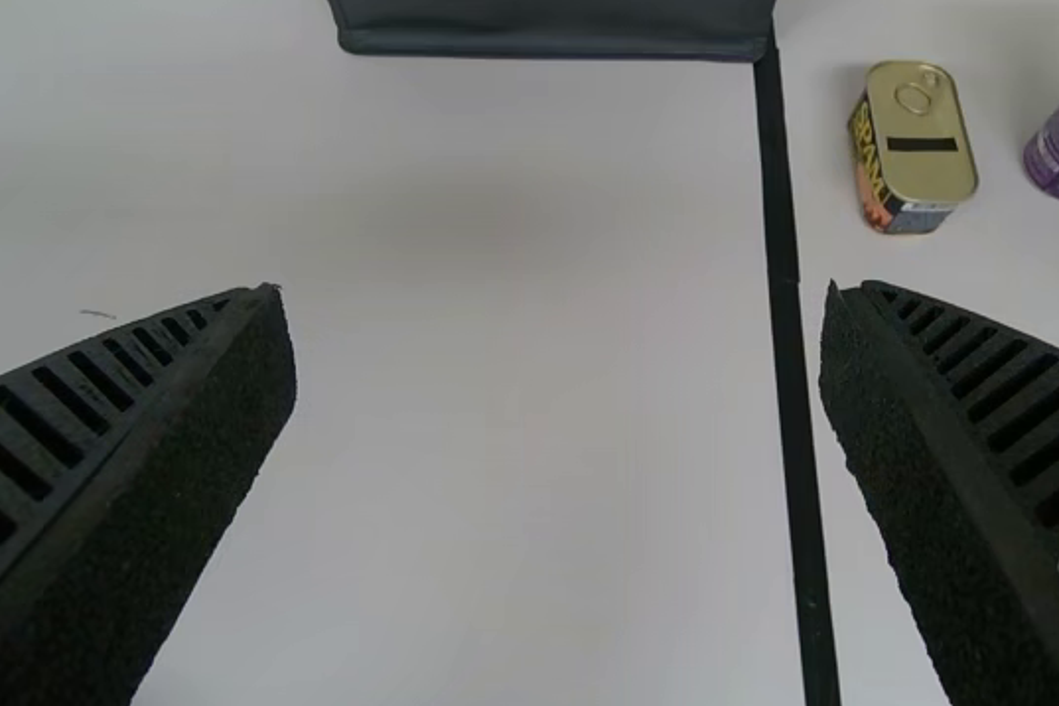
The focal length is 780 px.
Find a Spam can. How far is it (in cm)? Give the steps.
Pixel: (912, 146)
Edges: (888, 62), (929, 232)
Size in the image = sqrt((929 - 888)**2 + (232 - 62)**2) = 175 px
Actual size ~ 11.1 cm
Distance from the camera = focal length * actual size / size in the image = 780 * 11.1 / 175 = 49.5 cm
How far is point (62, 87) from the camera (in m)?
0.53
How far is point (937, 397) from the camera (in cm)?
8.6
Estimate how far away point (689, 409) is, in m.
0.44
